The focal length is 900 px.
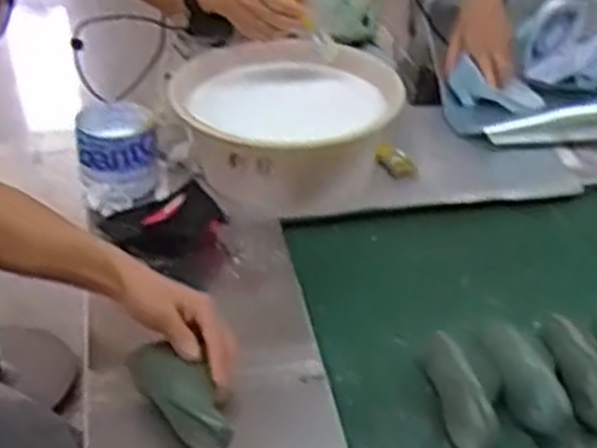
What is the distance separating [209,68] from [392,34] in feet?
1.355

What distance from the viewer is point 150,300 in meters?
0.893

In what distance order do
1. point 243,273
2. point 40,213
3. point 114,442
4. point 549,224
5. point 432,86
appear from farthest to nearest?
1. point 432,86
2. point 549,224
3. point 243,273
4. point 40,213
5. point 114,442

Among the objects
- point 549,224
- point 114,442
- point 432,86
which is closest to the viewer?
point 114,442

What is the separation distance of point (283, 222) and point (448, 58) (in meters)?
0.432

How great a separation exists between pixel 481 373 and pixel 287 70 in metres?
0.532

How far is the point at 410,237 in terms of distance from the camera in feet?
3.984

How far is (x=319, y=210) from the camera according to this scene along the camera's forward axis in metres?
1.191

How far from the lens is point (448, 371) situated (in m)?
0.915

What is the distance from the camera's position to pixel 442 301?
1.088 metres

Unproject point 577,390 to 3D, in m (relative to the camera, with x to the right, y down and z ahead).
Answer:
(0.285, 0.171, 0.905)

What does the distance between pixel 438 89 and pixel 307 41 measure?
25.8cm

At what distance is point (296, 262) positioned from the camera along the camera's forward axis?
44.40 inches

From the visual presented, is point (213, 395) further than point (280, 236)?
No

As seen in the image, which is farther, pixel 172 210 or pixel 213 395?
pixel 172 210

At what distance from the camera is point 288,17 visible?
115.4cm

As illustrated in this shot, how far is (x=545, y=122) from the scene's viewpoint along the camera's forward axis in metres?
1.310

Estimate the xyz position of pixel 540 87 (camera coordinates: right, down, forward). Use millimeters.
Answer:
(391, -221, 1433)

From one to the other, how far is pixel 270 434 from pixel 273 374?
0.083 metres

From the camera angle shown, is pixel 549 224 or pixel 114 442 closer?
pixel 114 442

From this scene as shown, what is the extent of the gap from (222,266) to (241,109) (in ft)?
0.811

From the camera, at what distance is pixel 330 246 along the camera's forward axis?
117.2cm

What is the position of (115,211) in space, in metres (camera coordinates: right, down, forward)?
(-0.234, -0.016, 1.169)
